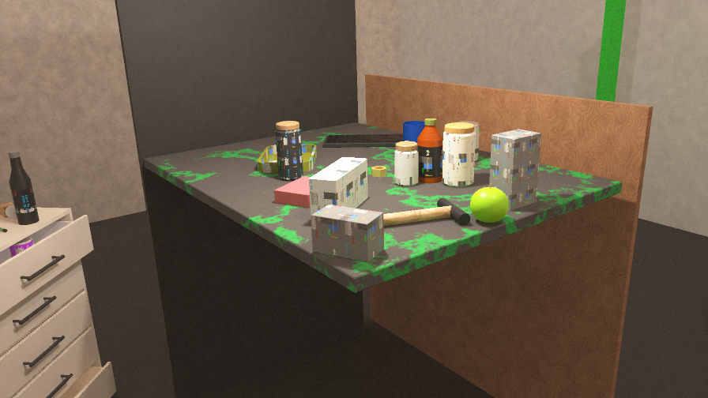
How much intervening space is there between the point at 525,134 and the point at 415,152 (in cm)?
28.8

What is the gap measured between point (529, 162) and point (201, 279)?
1.272 metres

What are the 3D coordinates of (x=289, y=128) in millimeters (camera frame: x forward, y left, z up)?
(1501, 167, 183)

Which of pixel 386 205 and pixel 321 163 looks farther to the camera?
pixel 321 163

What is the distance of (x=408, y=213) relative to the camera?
3.973ft

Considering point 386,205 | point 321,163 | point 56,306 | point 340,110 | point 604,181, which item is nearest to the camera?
point 386,205

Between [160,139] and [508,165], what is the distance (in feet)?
3.713

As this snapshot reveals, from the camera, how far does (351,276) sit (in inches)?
39.02

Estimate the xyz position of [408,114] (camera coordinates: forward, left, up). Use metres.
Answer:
(2.146, -0.204, 0.312)

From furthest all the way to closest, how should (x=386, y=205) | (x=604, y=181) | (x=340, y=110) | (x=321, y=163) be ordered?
(x=340, y=110)
(x=321, y=163)
(x=604, y=181)
(x=386, y=205)

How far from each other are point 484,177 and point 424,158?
0.593 feet

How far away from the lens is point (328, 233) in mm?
1064

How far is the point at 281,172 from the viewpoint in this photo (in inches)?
60.71

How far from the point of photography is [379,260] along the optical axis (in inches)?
41.30

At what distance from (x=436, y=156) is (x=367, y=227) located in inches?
20.12

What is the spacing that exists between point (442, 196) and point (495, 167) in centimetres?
15.7

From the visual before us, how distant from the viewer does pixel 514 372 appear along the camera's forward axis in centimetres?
199.0

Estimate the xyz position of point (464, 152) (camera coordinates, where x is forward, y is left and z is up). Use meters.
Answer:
(1.417, -0.270, 0.113)

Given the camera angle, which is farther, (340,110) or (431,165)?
(340,110)

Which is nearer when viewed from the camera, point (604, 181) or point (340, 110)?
point (604, 181)

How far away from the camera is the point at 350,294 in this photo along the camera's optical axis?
2.512 m

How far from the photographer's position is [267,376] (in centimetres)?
225.8

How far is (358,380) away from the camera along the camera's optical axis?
7.275 feet
